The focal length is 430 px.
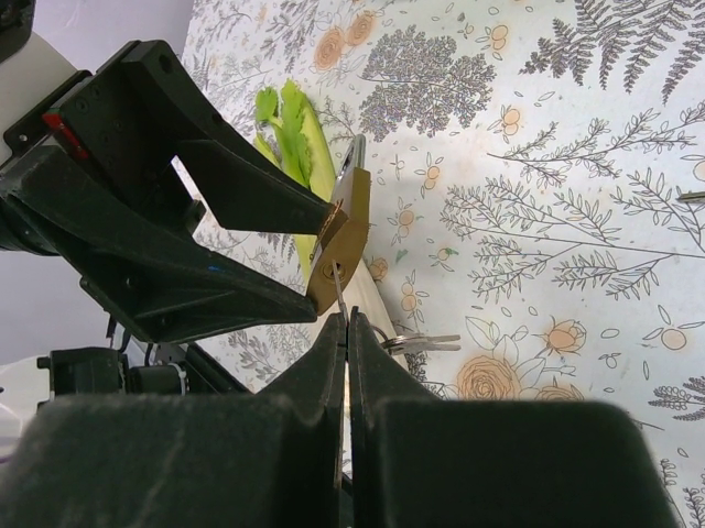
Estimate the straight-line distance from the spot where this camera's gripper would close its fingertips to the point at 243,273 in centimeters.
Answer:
5.6

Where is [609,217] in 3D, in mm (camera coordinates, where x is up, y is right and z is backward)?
(26, 130, -217)

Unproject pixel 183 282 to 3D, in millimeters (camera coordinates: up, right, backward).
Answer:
(-6, -72, -185)

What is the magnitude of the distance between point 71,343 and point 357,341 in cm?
75.8

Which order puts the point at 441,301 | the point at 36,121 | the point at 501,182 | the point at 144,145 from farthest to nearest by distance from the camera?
the point at 441,301 > the point at 501,182 > the point at 144,145 > the point at 36,121

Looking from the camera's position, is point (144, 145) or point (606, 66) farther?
point (606, 66)

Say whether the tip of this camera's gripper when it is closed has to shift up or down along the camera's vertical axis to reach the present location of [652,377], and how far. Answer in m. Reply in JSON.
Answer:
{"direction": "down", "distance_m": 0.031}

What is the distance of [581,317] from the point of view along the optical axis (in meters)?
0.221

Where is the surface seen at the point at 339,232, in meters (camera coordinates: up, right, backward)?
(0.015, -0.005, -0.178)

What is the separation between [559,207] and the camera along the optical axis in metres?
0.235

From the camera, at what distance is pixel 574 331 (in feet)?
0.729

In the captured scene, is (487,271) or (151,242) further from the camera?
(487,271)

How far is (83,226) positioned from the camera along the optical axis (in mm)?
147

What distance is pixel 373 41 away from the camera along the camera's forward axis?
35.7cm

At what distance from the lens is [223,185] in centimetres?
22.3

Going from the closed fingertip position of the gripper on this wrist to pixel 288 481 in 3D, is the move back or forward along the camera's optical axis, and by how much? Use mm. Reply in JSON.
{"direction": "back", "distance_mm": 108}

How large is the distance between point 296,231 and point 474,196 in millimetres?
116

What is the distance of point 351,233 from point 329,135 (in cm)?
23.1

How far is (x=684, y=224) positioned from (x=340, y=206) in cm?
15.6

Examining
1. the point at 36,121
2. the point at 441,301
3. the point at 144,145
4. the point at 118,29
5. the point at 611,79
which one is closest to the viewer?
the point at 36,121

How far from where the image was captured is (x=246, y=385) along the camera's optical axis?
43.0cm

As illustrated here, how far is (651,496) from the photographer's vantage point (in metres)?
0.030

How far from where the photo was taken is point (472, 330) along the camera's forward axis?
0.264 meters

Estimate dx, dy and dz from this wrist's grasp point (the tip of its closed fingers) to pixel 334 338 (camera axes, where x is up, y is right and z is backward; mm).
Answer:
(0, -4, 31)

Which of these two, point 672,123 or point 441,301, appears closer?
point 672,123

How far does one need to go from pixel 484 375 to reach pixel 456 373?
0.019m

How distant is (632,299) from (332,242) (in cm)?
14.7
